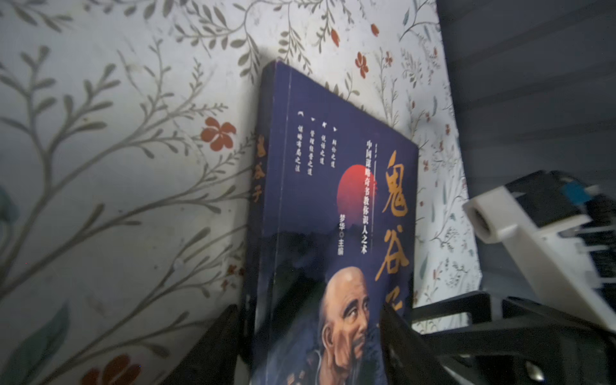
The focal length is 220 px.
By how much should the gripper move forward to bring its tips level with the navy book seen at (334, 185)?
Looking down the gripper's axis, the fingertips are behind the navy book seen at (334, 185) by 4.3 centimetres.
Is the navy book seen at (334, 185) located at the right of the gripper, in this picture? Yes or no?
Yes
